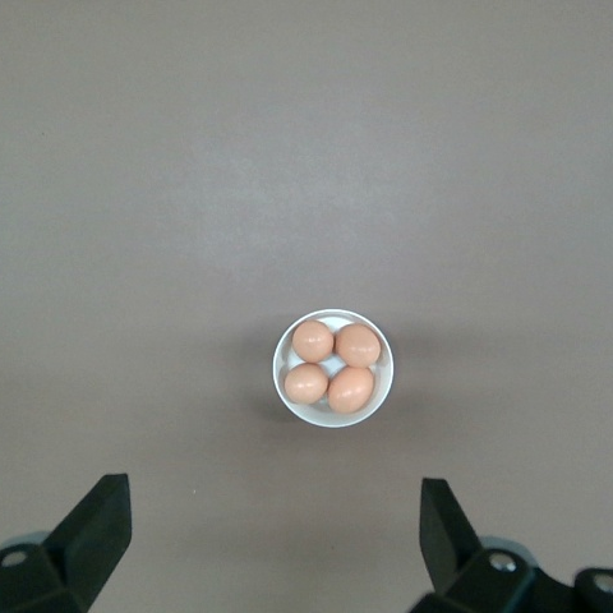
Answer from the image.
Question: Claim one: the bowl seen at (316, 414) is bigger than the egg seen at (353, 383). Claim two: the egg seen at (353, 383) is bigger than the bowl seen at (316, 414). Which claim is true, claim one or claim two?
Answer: claim one

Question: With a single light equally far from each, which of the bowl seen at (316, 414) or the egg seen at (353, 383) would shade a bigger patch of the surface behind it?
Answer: the bowl

